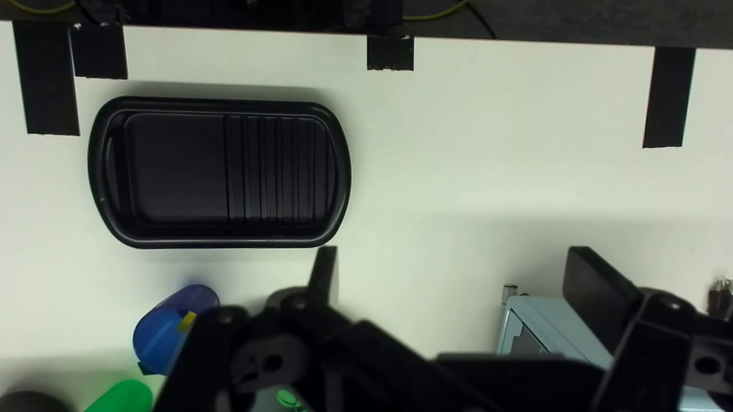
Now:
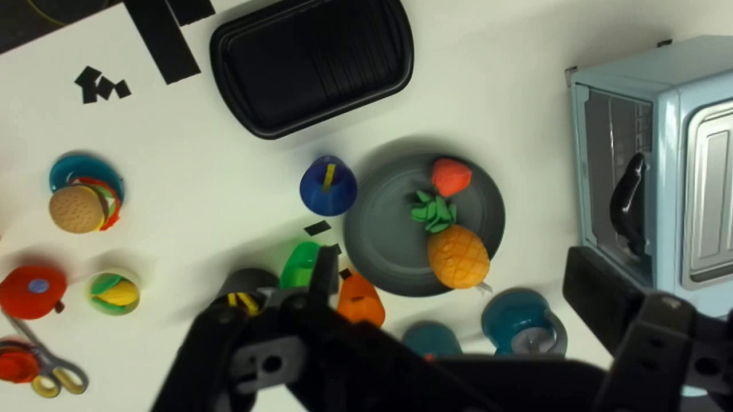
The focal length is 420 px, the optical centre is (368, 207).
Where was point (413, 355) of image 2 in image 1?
on the gripper
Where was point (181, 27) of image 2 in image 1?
[76, 77]
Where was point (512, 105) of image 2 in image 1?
[437, 301]
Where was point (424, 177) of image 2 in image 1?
hidden
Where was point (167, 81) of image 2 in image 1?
[30, 129]
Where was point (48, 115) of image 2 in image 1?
out of view
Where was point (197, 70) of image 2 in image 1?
[76, 131]
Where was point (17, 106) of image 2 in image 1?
out of view
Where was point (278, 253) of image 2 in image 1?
[90, 383]
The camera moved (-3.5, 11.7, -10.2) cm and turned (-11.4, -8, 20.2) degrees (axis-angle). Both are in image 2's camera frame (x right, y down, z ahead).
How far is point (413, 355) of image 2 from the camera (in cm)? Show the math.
Same point in image 1: it moves with the camera, so can't triangulate
Depth ≈ 8.9 cm
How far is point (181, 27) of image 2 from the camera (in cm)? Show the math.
Same point in image 1: (76, 77)
Lens distortion: small
With the camera's turn undone = (76, 77) rotated by (11.4, 8, -20.2) degrees = (103, 96)
Parallax in x = 103 - 181 = -78 px
Pixels from centre = 103 - 368 = -265 px
Depth = (focal length × move right - pixels from centre × move ahead) / parallax = (420 × (-3.5) - (-265) × (-10.2)) / (-78) = (-1470 - 2703) / (-78) = -4173 / (-78) = 53.5 cm
